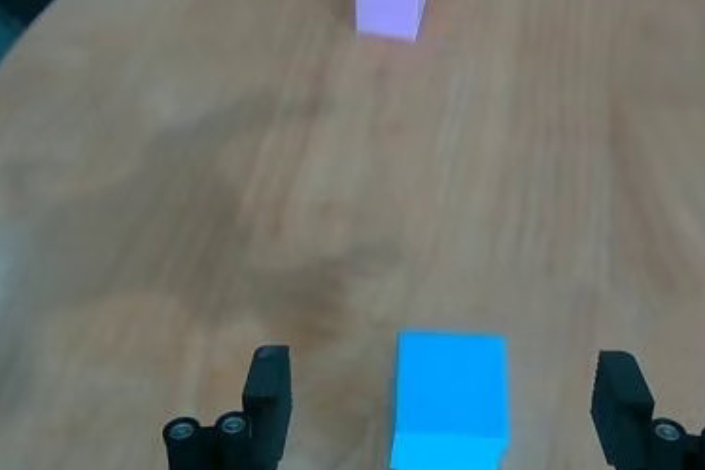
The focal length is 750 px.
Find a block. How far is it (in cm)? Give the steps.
Position in the image: (452, 374)
Edge pixels: (395, 414), (507, 414)
Apparent size = 507 - 395 = 112 px
Actual size: about 3.0 cm
Depth = focal length * actual size / apparent size = 750 * 3.0 / 112 = 20.1 cm
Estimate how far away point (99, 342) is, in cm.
26.8
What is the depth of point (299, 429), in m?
0.252
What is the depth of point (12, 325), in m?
0.271
